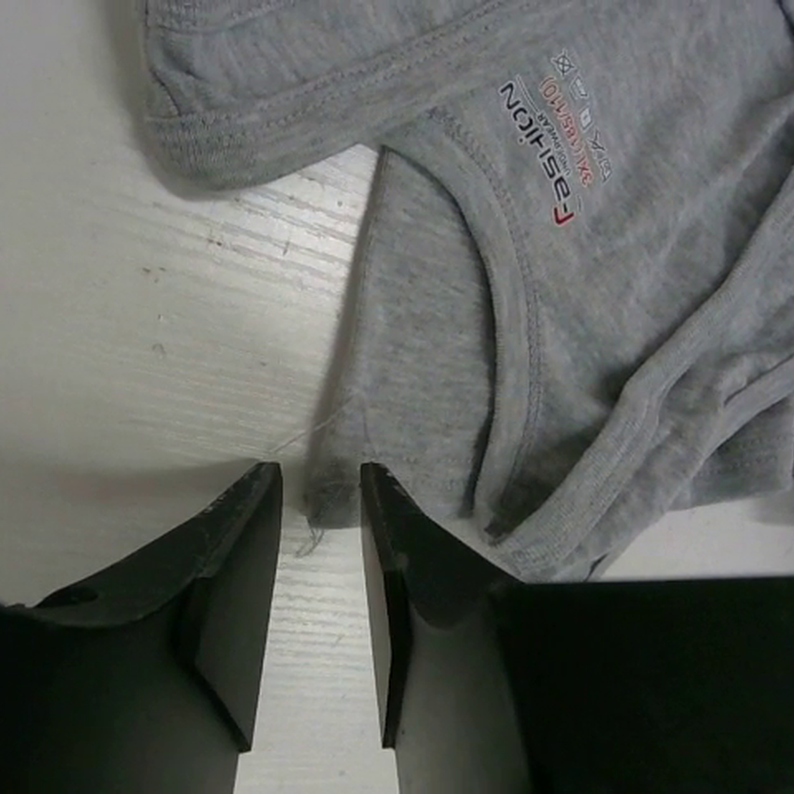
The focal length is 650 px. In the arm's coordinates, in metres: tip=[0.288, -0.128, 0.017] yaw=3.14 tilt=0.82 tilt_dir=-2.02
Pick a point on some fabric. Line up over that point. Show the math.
Fabric: at (616, 330)
Spot straight below the gripper: (301, 468)
Gap right in the picture ≈ 0.093 m
Gap up in the picture ≈ 0.032 m
Picture right, in the arm's axes = (cos(yaw), sin(yaw)) = (cos(3.14), sin(3.14)) = (-1.000, 0.002)
Picture up, in the arm's axes = (-sin(yaw), cos(yaw)) = (-0.002, -1.000)
Move = gap right * picture right + gap up * picture up = 0.093 * (-1.000, 0.002) + 0.032 * (-0.002, -1.000) = (-0.093, -0.032) m
New position = tip + move = (0.288, -0.128) + (-0.093, -0.032) = (0.195, -0.160) m
Length of the move = sqrt((-0.093)^2 + (-0.032)^2) = 0.098 m
Lined up before the move (within 0.02 m)? 0.098 >= 0.02, so no
